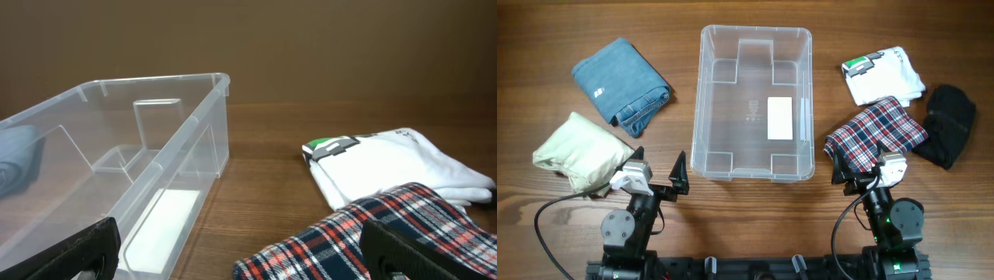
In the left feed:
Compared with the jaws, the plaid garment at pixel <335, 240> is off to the right.
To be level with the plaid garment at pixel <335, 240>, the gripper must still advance 83mm.
